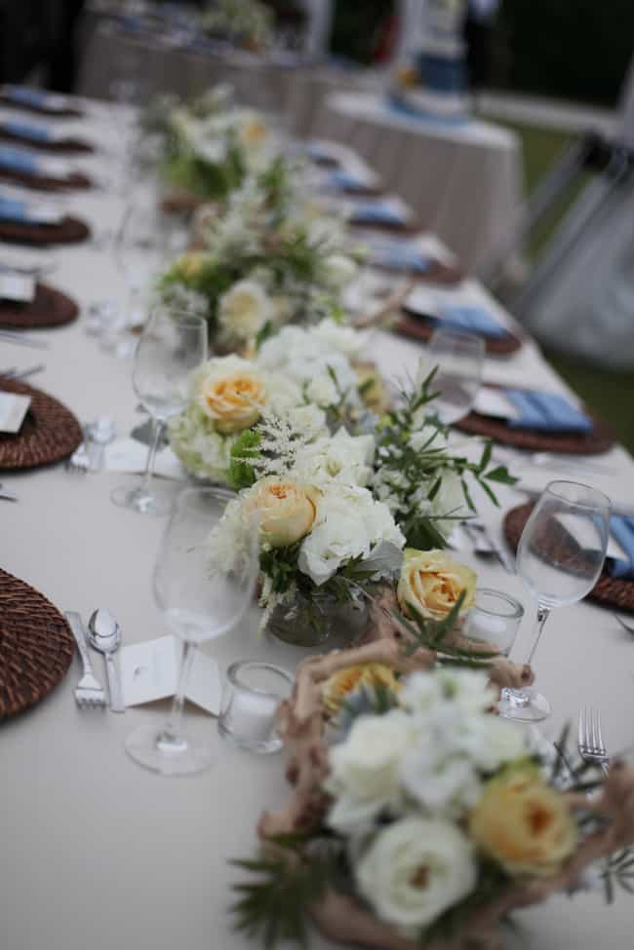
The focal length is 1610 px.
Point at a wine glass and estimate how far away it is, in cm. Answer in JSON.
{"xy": [194, 613], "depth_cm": 120.5}
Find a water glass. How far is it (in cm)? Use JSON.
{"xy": [557, 567], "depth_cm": 142.1}
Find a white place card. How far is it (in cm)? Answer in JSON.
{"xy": [164, 674], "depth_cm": 135.7}
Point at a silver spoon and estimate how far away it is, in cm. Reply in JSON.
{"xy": [107, 647], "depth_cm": 137.3}
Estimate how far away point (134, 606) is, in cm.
146.2
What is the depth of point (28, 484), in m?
1.63
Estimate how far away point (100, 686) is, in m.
1.32
